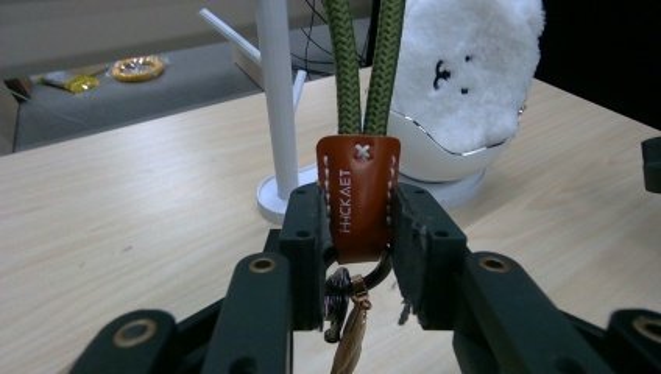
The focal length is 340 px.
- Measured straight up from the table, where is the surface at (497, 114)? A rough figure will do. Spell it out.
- Three inches.
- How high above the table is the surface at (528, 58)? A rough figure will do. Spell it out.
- Five inches.
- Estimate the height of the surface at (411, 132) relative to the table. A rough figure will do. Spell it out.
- Three inches.
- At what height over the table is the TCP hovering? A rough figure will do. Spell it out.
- Six inches.
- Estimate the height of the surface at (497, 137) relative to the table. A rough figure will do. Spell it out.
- Three inches.
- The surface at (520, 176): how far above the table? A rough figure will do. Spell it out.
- Zero inches.
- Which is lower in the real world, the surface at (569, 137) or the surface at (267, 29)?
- The surface at (569, 137).
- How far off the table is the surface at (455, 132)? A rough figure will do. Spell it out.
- Three inches.
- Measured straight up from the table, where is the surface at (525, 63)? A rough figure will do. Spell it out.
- Five inches.
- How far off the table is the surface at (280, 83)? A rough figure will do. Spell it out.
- Five inches.
